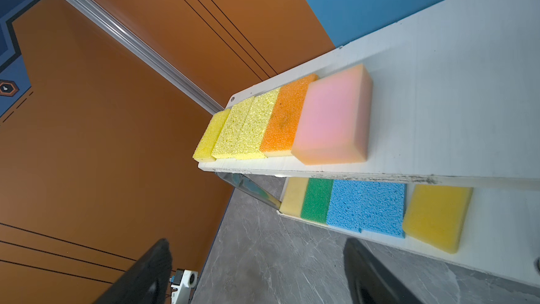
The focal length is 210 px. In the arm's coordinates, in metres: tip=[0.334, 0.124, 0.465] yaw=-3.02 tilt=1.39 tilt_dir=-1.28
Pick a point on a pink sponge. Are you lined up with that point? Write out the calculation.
Pink sponge: at (332, 118)
Where the gripper would land if lowered vertically: (357, 296)
Error right in the image ≈ 0.038 m, after correcting for the viewing angle (in raw pixels, the point is left of the landing spot)
Error up in the image ≈ 0.130 m
Image right, in the arm's axes = (cos(yaw), sin(yaw)) = (cos(-3.02), sin(-3.02)) = (-0.993, -0.121)
Image up, in the arm's axes = (-sin(yaw), cos(yaw)) = (0.121, -0.993)
Move = error right · image right + error up · image up = 0.038 · (-0.993, -0.121) + 0.130 · (0.121, -0.993) = (-0.022, -0.134) m
New position = tip + move = (0.334, 0.124) + (-0.022, -0.134) = (0.312, -0.010) m
Distance to move = √((-0.022)² + (-0.134)²) = 0.136 m
Lined up (within 0.02 m)? 0.136 ≥ 0.02, so no
